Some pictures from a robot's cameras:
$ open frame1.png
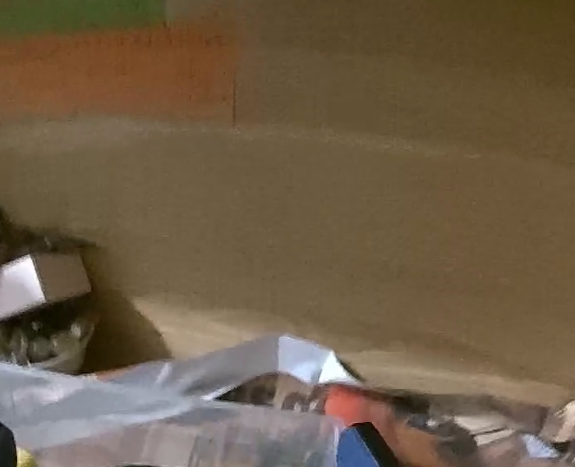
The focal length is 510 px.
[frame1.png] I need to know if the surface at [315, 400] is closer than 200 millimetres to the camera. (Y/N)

N

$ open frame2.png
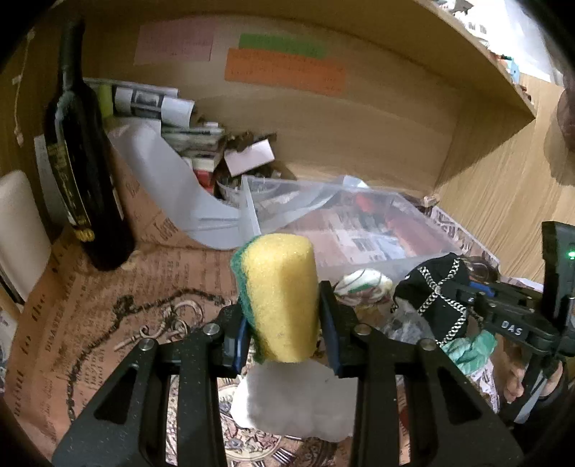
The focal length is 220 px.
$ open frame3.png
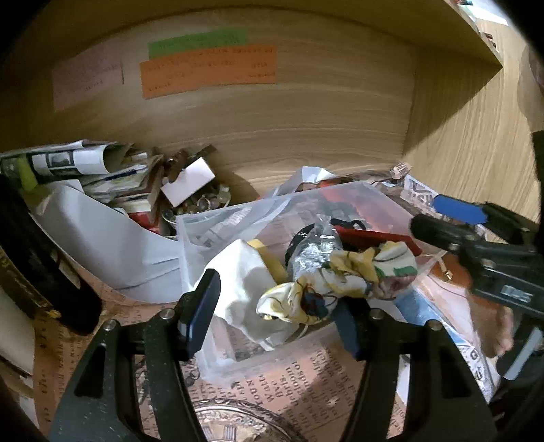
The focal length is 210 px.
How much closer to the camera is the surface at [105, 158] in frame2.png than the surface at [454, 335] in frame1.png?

195 millimetres

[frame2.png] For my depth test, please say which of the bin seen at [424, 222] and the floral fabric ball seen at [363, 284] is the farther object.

The bin

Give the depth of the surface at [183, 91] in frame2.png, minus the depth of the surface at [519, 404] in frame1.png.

-67 millimetres

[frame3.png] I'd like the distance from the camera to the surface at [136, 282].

206 millimetres

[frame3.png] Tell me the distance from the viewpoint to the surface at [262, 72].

259 millimetres

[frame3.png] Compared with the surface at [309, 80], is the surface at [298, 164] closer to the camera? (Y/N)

N

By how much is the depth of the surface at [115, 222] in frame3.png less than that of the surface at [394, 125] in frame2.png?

186 millimetres

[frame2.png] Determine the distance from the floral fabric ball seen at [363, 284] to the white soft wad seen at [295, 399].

101 millimetres

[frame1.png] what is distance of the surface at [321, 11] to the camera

299 millimetres

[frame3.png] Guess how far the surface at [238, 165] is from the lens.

346 millimetres

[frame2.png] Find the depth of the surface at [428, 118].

369 millimetres

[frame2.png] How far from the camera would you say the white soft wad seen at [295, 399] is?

129 millimetres

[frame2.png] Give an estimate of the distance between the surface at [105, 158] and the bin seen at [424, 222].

413 millimetres

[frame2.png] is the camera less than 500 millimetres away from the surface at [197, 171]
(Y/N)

Y

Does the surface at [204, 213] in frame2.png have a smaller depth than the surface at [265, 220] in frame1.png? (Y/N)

Y

